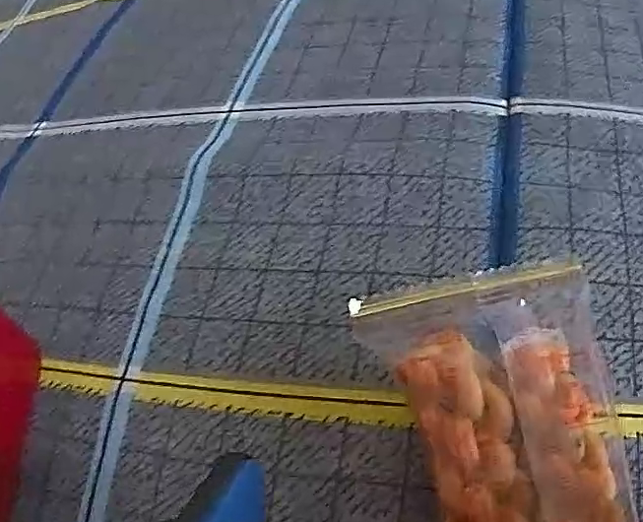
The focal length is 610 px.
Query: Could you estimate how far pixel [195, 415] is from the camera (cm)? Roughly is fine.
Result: About 16 cm from the camera.
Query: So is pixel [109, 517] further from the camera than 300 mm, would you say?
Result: nope
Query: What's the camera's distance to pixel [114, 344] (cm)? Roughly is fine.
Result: Approximately 18 cm.
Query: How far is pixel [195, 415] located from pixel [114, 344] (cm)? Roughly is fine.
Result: The distance is about 4 cm.
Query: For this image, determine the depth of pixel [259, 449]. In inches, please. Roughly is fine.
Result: The depth is 6 in.
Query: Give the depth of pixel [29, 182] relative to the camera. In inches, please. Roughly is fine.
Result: The camera is 9 in from pixel [29, 182].
